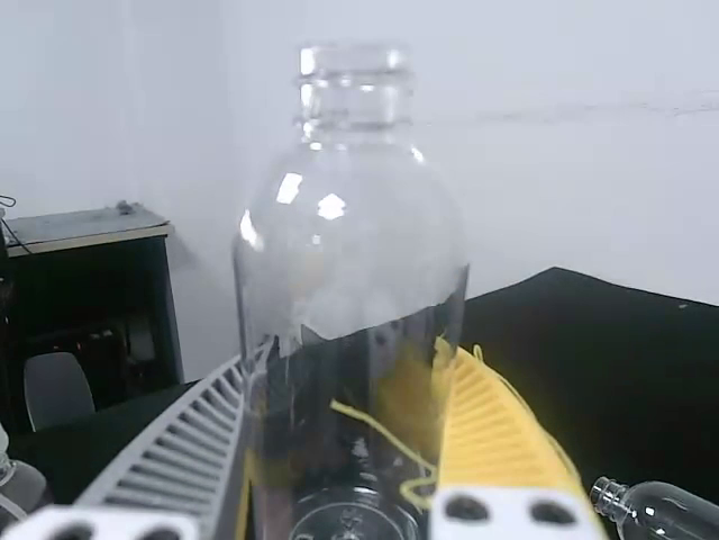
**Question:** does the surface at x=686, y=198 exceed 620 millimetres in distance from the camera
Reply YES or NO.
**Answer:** NO

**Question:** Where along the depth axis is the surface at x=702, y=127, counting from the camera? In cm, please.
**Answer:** 35.2 centimetres

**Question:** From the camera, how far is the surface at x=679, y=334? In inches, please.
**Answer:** 14.5 inches

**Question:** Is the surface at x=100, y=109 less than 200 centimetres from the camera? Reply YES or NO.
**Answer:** YES

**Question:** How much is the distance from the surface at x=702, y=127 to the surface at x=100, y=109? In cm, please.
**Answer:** 116.6 centimetres

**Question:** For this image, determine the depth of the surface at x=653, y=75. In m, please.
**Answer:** 0.368 metres

